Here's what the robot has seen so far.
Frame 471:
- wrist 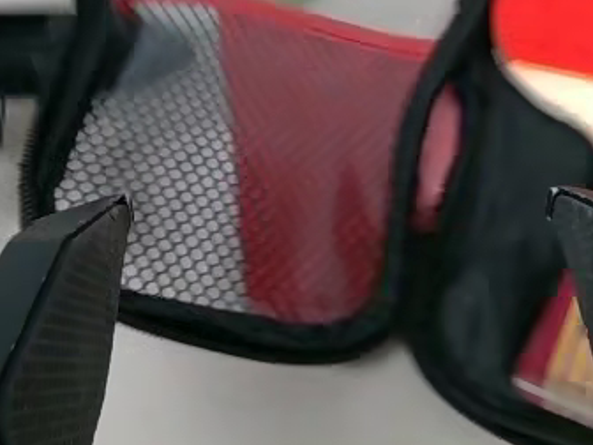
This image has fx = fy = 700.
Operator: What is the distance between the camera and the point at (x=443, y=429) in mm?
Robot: Approximately 206 mm
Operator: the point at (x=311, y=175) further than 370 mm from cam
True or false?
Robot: False
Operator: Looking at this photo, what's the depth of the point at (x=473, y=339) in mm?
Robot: Approximately 216 mm
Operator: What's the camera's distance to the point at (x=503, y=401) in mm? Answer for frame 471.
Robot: Approximately 206 mm
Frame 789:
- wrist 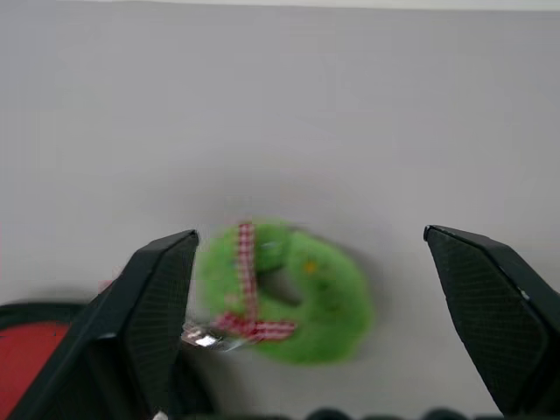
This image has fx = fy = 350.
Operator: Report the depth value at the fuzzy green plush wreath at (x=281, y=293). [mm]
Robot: Approximately 164 mm
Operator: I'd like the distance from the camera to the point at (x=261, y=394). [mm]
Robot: Approximately 137 mm
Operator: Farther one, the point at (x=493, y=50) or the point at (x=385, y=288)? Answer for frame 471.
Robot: The point at (x=493, y=50)
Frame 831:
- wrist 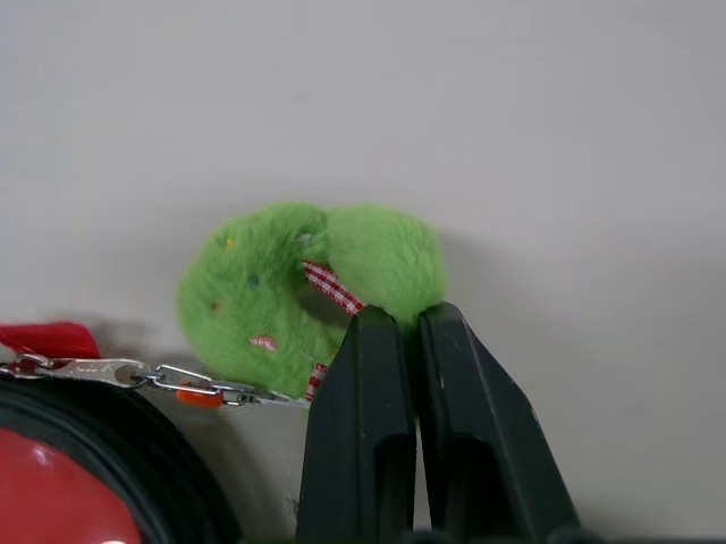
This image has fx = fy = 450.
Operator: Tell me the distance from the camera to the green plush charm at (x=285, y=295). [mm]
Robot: Approximately 102 mm
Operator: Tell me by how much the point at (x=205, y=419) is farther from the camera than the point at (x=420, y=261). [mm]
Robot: Approximately 27 mm
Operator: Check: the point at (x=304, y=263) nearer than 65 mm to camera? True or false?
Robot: False
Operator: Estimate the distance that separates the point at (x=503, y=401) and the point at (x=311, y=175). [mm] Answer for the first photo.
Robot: Approximately 98 mm
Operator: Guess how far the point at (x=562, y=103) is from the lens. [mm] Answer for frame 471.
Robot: Approximately 249 mm
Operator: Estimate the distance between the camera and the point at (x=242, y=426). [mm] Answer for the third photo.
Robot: Approximately 120 mm
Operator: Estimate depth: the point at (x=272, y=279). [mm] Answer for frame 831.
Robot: Approximately 100 mm
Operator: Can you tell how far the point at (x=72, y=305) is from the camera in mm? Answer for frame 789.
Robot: Approximately 166 mm
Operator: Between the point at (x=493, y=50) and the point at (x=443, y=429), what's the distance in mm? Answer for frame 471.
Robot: Approximately 139 mm
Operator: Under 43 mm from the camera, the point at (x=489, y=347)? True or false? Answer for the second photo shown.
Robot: False
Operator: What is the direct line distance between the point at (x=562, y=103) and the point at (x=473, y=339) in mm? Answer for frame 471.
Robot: Approximately 94 mm
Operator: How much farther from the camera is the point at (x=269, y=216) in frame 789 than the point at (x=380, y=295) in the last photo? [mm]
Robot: 88 mm
